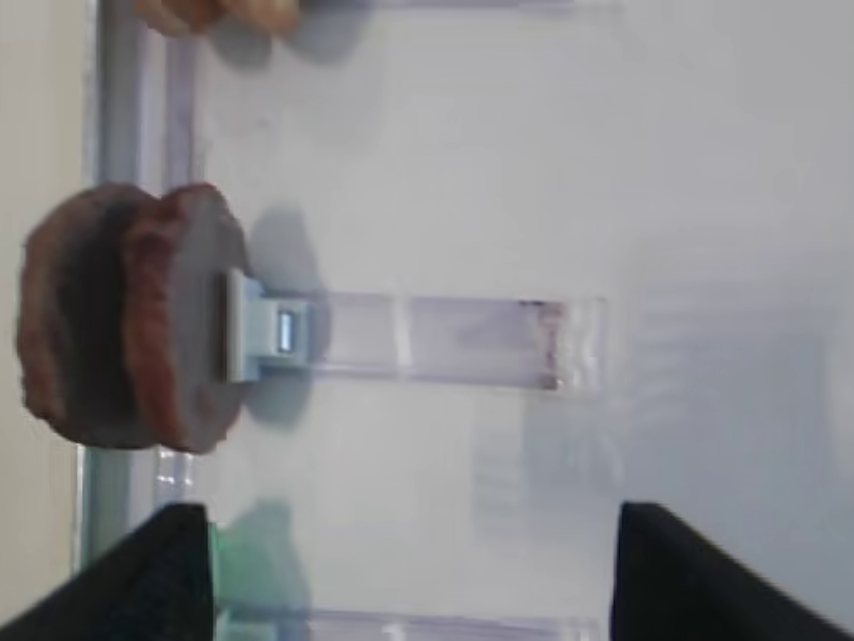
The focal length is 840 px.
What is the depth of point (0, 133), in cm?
34.6
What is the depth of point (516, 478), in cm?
33.1
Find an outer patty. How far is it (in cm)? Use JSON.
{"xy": [78, 387], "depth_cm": 26.7}
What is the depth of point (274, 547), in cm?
34.1
